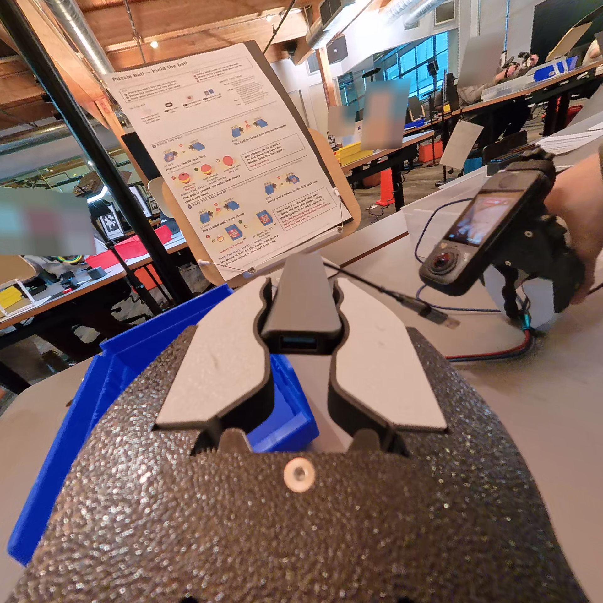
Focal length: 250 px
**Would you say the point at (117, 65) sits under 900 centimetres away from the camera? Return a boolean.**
true

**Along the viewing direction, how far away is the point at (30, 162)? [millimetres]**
~4987 millimetres

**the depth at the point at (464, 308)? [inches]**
~14.0 inches

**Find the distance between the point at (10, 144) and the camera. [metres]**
~4.704 metres

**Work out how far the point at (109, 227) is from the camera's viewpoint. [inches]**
~90.8 inches

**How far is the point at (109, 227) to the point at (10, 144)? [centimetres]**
~492.0 centimetres

